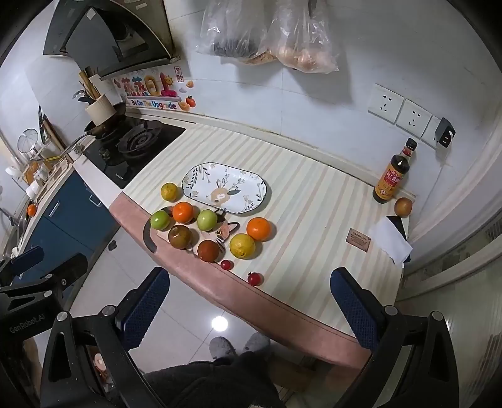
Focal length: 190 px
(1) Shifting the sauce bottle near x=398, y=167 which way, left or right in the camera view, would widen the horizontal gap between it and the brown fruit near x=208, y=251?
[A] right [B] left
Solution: [A] right
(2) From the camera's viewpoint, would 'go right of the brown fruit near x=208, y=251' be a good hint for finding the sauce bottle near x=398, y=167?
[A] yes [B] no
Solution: [A] yes
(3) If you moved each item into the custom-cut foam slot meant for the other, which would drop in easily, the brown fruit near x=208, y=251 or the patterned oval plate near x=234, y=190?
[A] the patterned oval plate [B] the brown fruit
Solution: [B] the brown fruit
